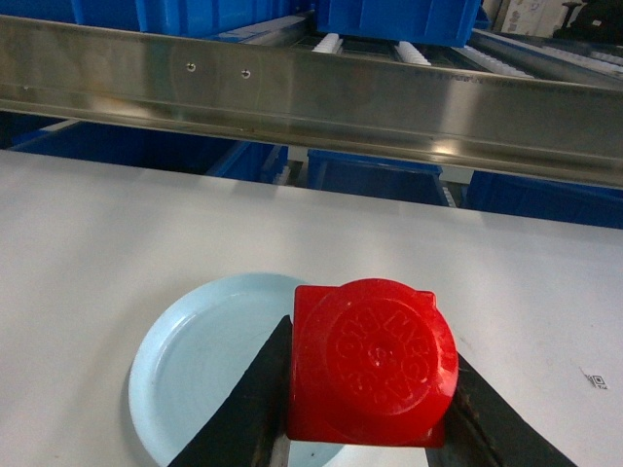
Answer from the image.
pixel (506, 257) depth: 45.3 centimetres
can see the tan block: False
red block position in the image: (372, 363)
